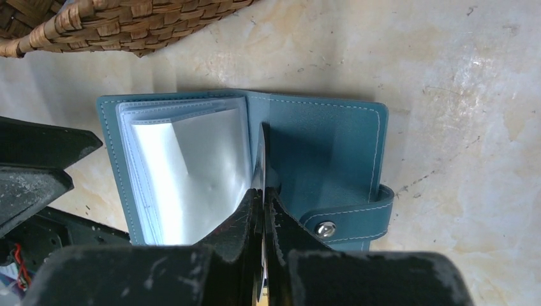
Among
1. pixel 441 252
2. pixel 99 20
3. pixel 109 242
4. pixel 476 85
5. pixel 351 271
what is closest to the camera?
pixel 351 271

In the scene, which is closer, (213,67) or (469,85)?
(469,85)

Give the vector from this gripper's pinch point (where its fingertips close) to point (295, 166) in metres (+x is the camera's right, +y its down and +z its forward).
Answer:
(0.017, -0.014, 0.001)

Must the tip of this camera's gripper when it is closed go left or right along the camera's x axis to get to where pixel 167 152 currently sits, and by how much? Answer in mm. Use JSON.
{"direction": "left", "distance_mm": 51}

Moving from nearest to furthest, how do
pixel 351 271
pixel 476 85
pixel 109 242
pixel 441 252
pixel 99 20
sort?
pixel 351 271 < pixel 99 20 < pixel 476 85 < pixel 441 252 < pixel 109 242

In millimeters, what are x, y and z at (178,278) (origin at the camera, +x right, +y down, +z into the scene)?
(-11, 14, 31)

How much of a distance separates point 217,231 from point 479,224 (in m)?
0.138

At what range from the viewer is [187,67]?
0.549 ft

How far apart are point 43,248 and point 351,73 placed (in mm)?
335

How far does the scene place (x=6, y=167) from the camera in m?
0.124

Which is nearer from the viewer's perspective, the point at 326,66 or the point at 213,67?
the point at 326,66

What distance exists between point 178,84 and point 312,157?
9.7 centimetres

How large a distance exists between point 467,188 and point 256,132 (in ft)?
0.376

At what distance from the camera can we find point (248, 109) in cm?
16.1

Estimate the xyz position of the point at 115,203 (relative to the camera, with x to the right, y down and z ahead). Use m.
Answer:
(-0.132, 0.042, 0.233)

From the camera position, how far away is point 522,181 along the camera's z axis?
0.426 ft

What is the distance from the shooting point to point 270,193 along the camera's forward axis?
129 millimetres

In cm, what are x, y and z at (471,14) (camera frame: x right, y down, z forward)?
(8.5, -5.9, 11.6)

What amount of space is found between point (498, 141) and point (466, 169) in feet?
0.062

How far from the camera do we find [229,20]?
14.9cm

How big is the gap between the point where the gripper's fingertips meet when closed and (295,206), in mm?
21

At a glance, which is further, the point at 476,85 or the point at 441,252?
the point at 441,252

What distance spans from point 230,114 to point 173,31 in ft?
0.167

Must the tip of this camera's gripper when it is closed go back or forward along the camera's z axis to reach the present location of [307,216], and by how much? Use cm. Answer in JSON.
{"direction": "back", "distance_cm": 2.3}

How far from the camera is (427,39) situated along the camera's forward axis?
0.123 meters

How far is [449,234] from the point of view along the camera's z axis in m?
0.150

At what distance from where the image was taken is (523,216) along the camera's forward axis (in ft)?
0.441
